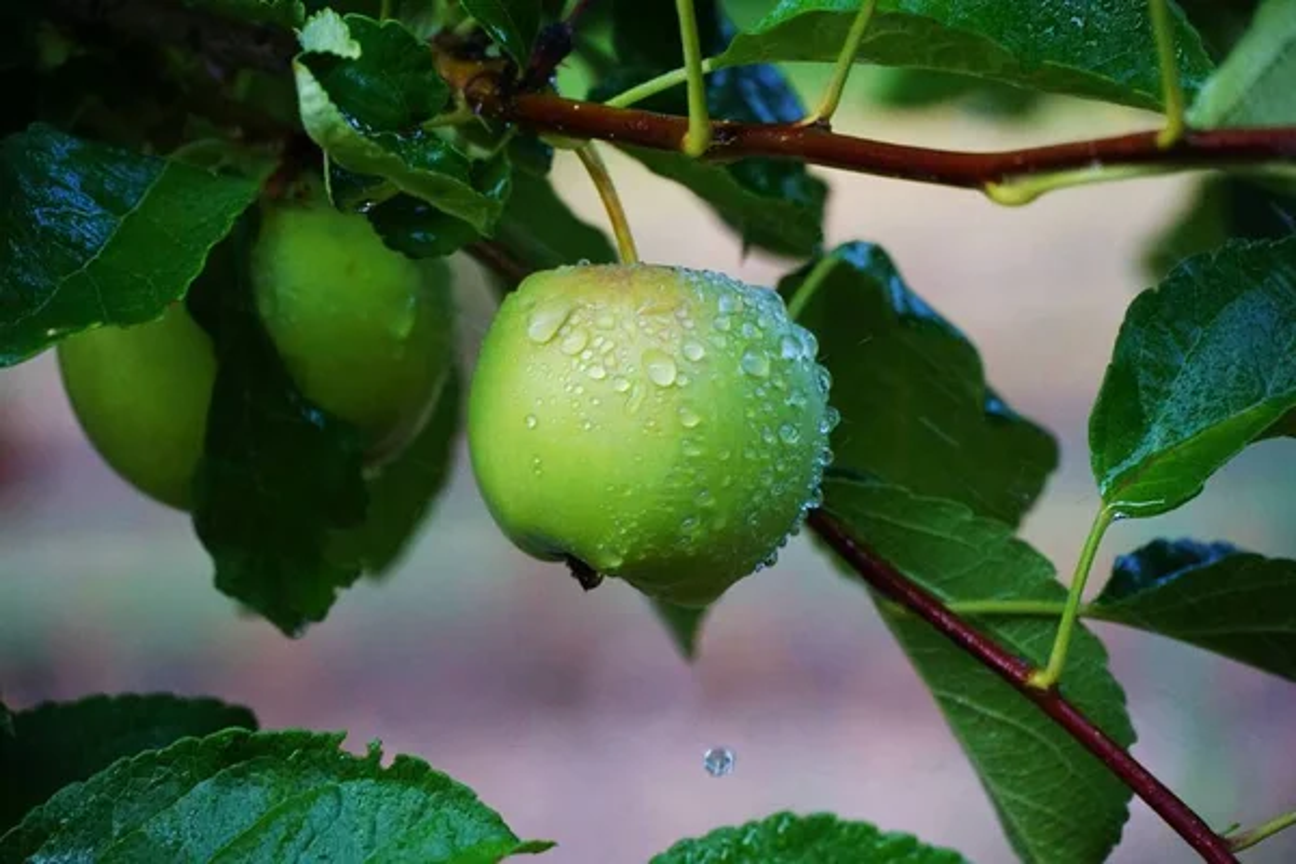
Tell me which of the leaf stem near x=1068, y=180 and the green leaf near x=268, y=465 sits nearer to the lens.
The leaf stem
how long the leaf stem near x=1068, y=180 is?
3 cm
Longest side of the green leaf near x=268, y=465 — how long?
7 cm
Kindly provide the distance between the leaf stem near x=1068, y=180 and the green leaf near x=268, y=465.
16 cm
